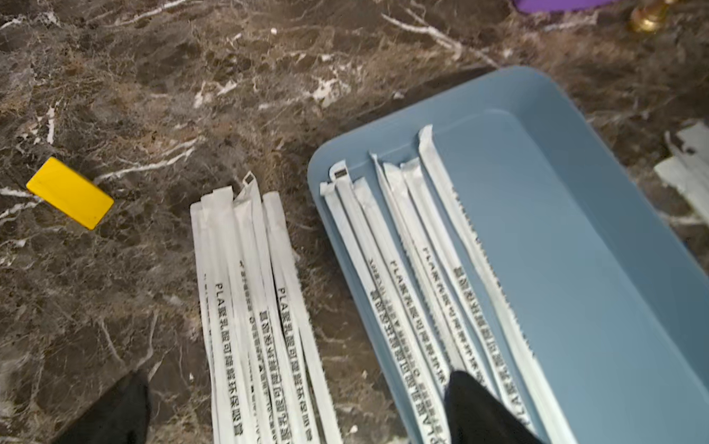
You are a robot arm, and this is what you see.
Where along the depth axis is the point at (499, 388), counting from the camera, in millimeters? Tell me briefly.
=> 251 millimeters or so.
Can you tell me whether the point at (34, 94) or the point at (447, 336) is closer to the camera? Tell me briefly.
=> Closer: the point at (447, 336)
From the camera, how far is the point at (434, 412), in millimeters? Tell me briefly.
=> Roughly 242 millimeters from the viewpoint.
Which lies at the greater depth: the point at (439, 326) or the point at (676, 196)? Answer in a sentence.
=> The point at (676, 196) is further away.
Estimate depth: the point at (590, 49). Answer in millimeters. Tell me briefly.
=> Looks like 331 millimeters.
